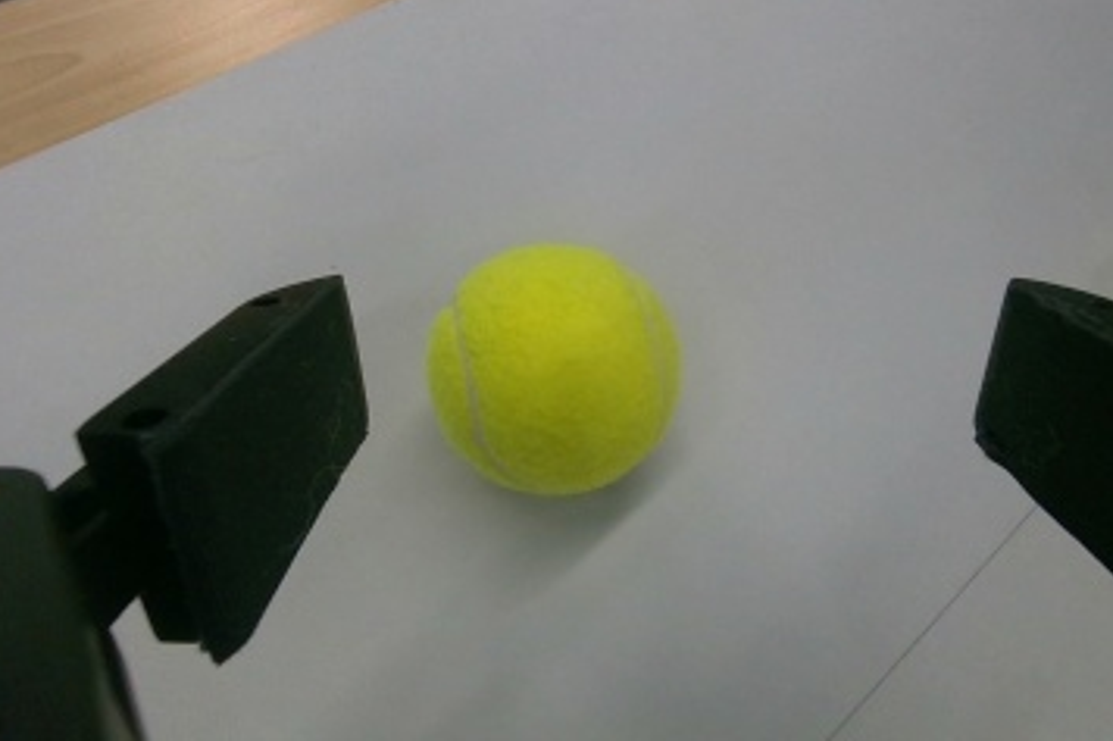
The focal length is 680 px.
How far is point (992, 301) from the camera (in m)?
0.25
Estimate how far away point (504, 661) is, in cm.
18.3
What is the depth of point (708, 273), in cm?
23.9
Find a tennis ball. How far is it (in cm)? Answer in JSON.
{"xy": [551, 351], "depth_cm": 15.3}
